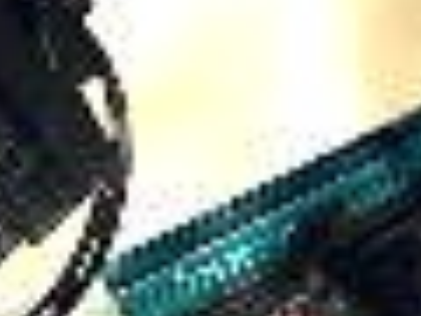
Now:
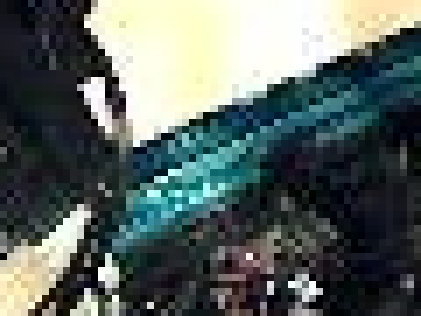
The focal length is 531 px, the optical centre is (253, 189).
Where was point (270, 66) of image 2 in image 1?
[294, 123]
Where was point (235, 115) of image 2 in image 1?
[269, 191]
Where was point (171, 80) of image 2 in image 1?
[202, 153]
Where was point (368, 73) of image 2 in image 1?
[397, 140]
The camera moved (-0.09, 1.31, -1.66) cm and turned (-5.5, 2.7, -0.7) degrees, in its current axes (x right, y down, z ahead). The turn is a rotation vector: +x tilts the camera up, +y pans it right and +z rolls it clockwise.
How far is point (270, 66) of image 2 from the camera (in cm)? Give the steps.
In image 1: (294, 123)
Lens distortion: small
With the camera's turn undone = (294, 123) rotated by (5.5, -2.7, 0.7) degrees = (270, 71)
Parallax in y = 71 − 66 = 5 px, too small to triangulate
Depth ≈ 31.0 cm
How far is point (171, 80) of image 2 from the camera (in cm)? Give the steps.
In image 1: (202, 153)
Lens distortion: small
With the camera's turn undone = (202, 153) rotated by (5.5, -2.7, 0.7) degrees = (177, 100)
Parallax in y = 100 − 80 = 20 px
Pixels from centre = 100 − 189 = -89 px
Depth = (focal length × move down − pixels from centre × move ahead) / parallax = (531 × 1.31 − (-89) × (-1.66)) / 20 = (695.61 − 147.74) / 20 = 547.87 / 20 = 27.4 cm
